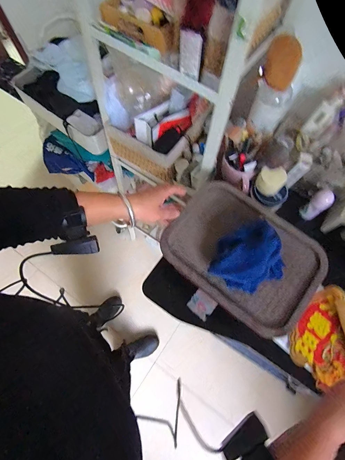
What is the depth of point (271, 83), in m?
0.476
